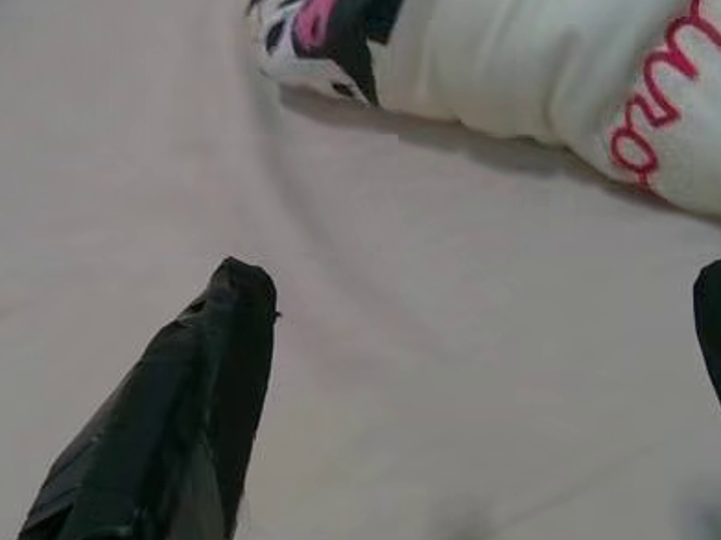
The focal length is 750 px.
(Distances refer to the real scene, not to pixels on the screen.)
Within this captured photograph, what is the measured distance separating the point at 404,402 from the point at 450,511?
0.149 ft

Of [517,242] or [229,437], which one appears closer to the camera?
[229,437]

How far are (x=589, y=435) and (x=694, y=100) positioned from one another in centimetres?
12.3

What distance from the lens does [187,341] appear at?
0.277 feet

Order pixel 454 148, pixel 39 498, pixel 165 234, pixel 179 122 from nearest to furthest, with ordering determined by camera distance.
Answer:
1. pixel 39 498
2. pixel 454 148
3. pixel 165 234
4. pixel 179 122

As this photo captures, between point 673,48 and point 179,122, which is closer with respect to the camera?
point 673,48

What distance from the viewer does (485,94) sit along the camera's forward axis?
12.73 inches

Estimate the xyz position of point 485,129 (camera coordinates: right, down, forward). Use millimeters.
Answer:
(57, -64, 339)

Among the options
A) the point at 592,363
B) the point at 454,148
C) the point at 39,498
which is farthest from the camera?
the point at 454,148

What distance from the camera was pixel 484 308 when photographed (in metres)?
0.28

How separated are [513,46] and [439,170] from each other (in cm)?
6.6

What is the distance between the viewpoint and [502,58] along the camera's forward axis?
0.31 meters

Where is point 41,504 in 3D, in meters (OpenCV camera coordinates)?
(-0.028, 0.021, 0.070)

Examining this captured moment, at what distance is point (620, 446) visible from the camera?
22.7cm

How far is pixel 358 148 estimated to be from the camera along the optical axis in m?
0.38

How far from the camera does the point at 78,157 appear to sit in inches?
20.20

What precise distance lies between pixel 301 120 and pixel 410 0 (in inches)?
4.19

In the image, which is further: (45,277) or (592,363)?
(45,277)

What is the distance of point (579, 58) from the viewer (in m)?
0.29

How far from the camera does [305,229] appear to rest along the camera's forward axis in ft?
1.18

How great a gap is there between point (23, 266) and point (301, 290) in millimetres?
209

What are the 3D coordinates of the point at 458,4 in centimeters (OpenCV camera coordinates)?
(4.3, -11.6, 32.2)
